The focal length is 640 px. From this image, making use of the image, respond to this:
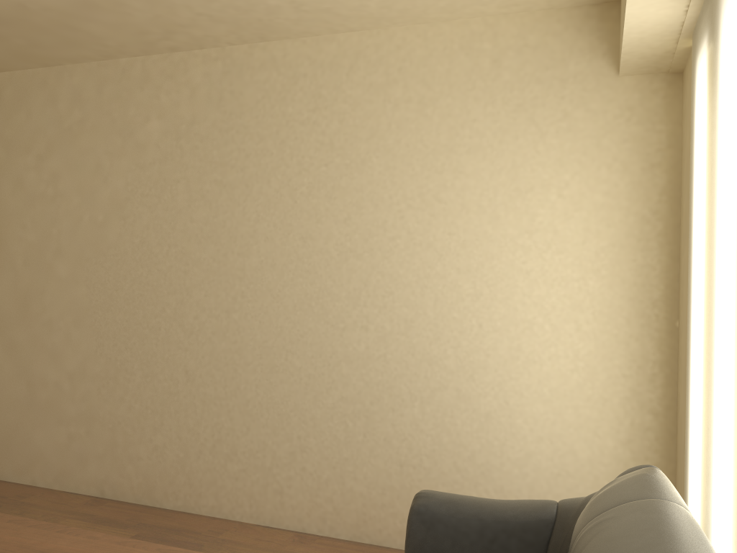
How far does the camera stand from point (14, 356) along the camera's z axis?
462 cm

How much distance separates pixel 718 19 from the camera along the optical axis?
2.15 metres

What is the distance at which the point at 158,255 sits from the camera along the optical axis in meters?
4.24

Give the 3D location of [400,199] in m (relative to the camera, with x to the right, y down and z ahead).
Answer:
(0.19, -0.45, 3.69)

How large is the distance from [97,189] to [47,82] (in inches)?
37.2

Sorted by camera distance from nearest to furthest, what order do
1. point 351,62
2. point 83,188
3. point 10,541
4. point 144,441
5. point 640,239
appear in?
point 10,541, point 640,239, point 351,62, point 144,441, point 83,188

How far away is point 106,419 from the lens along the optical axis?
4311mm

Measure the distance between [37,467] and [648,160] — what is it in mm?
4399

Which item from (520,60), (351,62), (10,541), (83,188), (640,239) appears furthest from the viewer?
(83,188)

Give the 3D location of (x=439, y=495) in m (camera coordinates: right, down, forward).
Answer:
(0.27, 0.84, 2.46)

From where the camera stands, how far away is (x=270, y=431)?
3.89 meters

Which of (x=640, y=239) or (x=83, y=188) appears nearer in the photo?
(x=640, y=239)

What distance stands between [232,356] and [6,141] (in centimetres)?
249

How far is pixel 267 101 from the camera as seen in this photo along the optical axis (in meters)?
4.02

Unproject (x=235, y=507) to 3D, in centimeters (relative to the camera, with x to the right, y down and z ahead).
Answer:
(-82, 143, 395)

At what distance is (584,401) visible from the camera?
130 inches

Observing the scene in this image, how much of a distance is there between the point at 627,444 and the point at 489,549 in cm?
127

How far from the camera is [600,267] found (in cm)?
331

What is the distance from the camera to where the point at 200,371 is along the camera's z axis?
4.08m

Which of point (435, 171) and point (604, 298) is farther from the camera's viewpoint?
point (435, 171)

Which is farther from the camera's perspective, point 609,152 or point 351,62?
point 351,62

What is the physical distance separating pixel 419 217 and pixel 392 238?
20 centimetres

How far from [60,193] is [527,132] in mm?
3245
